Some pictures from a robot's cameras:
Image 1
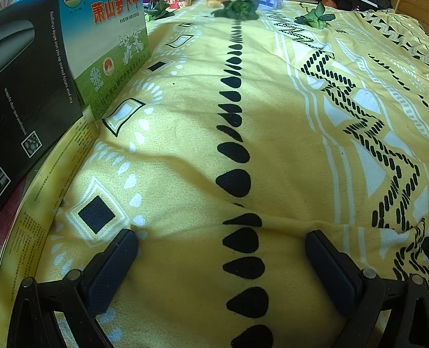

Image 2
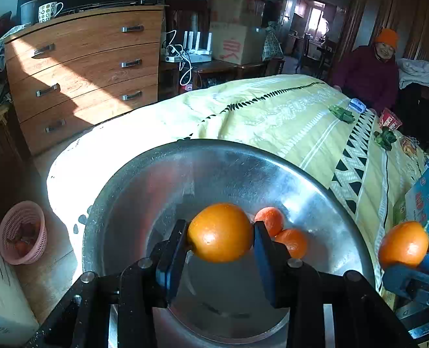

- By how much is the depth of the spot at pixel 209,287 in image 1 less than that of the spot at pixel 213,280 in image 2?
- 11.5 cm
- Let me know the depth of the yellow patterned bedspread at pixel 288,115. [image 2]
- 53.8 cm
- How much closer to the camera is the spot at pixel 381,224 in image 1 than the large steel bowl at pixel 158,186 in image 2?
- 11.5 cm
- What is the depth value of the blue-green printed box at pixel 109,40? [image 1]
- 14.8 cm
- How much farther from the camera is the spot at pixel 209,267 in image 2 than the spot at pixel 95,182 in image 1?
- 8.8 cm
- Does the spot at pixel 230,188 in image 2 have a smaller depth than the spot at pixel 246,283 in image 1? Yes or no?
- no
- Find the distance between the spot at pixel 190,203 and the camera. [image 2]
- 23.9 cm
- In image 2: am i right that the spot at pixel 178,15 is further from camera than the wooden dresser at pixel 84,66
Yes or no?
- yes
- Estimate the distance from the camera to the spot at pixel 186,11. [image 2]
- 112.0 cm
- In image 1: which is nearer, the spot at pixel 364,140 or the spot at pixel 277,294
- the spot at pixel 277,294
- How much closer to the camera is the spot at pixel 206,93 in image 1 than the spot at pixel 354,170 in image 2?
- 25.9 cm
